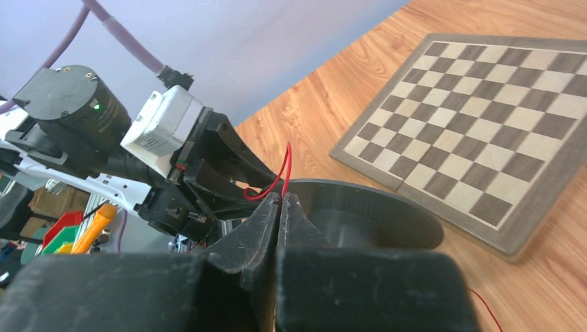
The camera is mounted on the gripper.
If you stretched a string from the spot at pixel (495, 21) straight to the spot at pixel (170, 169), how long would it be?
55.9 cm

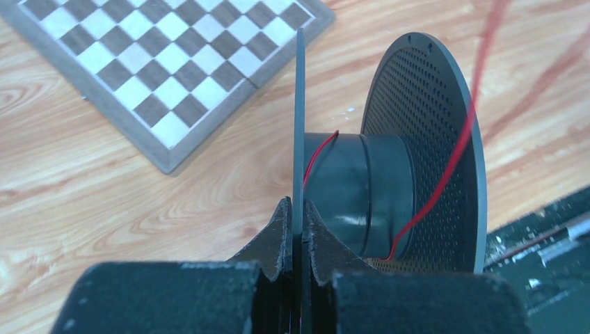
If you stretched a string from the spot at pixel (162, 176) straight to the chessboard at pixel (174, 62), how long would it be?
13.4 cm

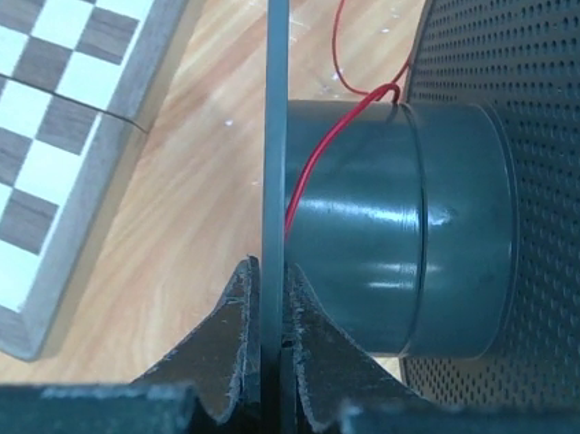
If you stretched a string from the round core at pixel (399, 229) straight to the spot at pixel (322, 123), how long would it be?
3.5 cm

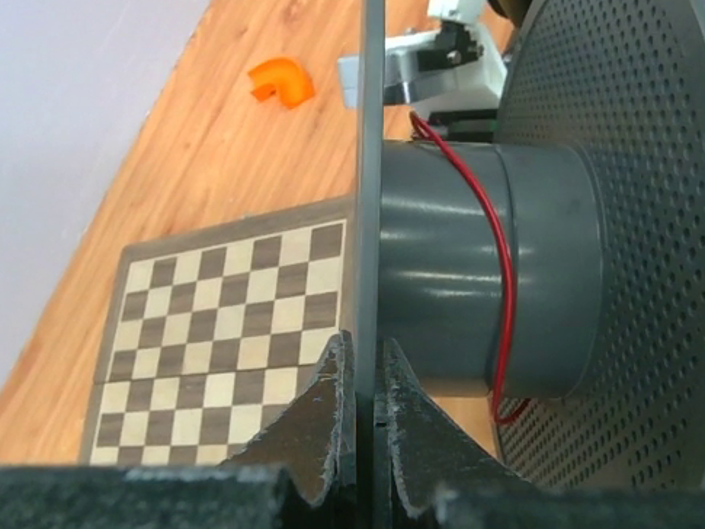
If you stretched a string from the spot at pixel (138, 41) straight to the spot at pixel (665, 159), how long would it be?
72.4 cm

